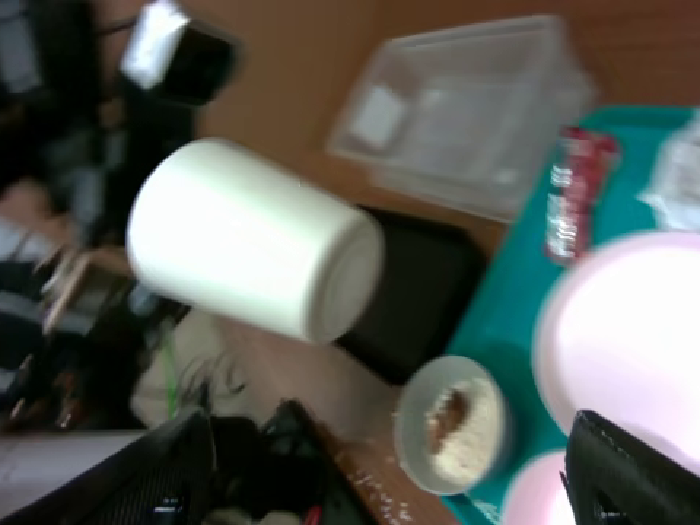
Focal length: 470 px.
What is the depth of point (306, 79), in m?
0.97
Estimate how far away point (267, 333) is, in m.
0.82
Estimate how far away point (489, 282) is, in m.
0.50
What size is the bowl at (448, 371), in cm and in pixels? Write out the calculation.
Physical size ≈ 12.0 cm
Edge pixels: (452, 356), (452, 493)
Size in pixels = 493 − 356 = 137 px
